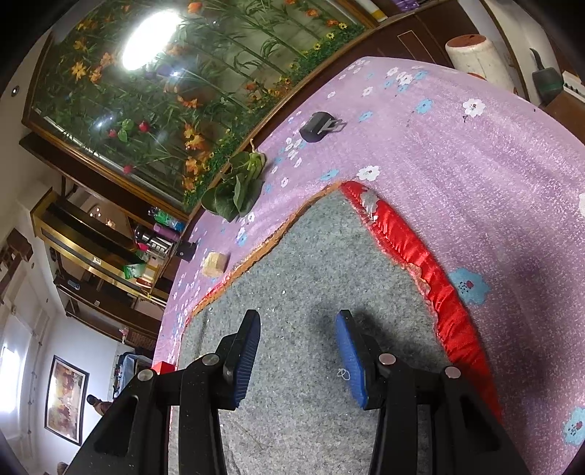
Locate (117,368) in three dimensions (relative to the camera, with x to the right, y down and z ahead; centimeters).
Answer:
(-350.0, 216.2, 303.8)

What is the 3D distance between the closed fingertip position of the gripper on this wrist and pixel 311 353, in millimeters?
33

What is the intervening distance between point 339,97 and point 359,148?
0.223m

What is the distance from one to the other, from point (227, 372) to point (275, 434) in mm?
104

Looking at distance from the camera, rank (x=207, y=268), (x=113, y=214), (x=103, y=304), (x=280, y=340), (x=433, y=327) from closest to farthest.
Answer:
(x=433, y=327), (x=280, y=340), (x=207, y=268), (x=113, y=214), (x=103, y=304)

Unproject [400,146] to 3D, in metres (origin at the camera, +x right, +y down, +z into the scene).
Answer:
(0.095, -0.102, 0.168)

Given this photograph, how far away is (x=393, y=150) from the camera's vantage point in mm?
174

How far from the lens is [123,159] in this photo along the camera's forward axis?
1178 millimetres

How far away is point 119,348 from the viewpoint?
360.5 centimetres

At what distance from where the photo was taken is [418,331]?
0.313 ft

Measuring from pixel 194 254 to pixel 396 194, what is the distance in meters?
0.618

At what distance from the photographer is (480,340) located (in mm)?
69

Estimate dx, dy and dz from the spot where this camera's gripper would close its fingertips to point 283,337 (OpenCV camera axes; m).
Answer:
(-0.010, 0.025, 0.044)

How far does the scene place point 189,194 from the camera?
1.483 metres

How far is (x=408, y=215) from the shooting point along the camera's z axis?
0.136 m

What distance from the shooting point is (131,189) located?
4.282 ft

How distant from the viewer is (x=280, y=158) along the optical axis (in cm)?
41.6

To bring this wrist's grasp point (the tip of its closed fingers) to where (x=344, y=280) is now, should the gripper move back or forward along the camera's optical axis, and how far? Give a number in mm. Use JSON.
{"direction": "forward", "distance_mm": 20}

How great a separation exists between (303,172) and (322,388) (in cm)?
26.3

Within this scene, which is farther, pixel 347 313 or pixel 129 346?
pixel 129 346

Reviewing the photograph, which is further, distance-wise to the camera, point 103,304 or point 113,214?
point 103,304

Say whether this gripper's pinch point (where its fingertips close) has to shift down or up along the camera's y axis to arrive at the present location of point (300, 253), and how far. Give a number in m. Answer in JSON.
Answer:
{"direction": "up", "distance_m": 0.042}

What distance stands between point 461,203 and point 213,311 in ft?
1.017

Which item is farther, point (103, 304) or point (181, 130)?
point (103, 304)

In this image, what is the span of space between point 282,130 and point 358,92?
0.261m

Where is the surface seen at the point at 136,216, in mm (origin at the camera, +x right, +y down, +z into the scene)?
(-1279, -351, 1471)

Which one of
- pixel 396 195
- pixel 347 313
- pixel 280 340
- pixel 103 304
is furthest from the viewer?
pixel 103 304
